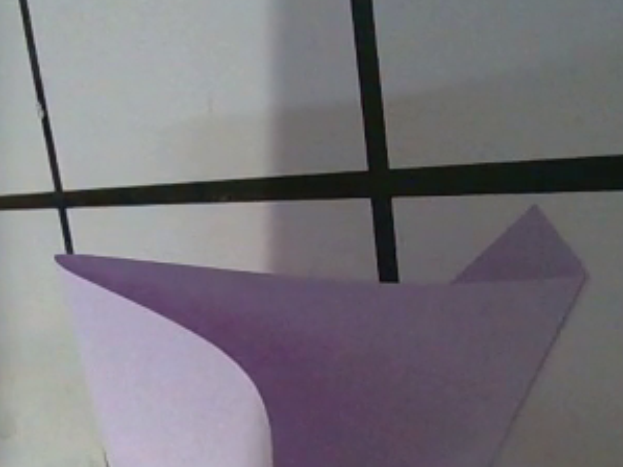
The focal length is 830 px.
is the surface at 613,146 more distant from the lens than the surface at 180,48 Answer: No.
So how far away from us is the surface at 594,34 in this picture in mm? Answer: About 96 mm.
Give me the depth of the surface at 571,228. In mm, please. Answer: About 101 mm.
